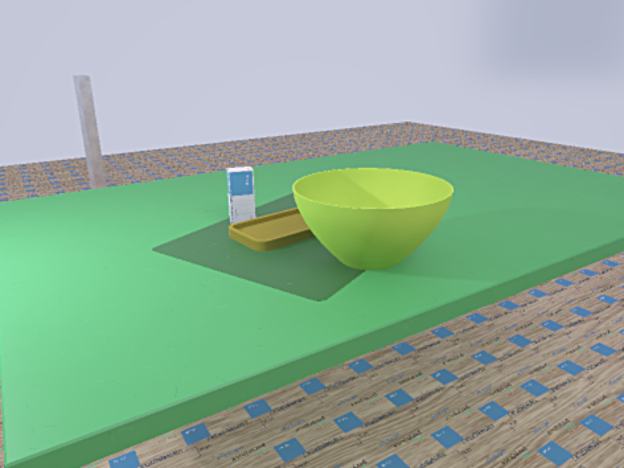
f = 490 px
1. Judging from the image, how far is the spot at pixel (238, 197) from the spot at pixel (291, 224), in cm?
10.6
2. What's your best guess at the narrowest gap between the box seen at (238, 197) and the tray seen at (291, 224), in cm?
1.5
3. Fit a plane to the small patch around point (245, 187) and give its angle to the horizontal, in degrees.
90
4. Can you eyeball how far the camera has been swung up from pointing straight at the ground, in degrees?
70
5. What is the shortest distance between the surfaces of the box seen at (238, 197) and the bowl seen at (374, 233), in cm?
13.9
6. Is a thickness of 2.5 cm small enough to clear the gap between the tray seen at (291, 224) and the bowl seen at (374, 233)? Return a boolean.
True
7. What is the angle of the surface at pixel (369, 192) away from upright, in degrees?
25
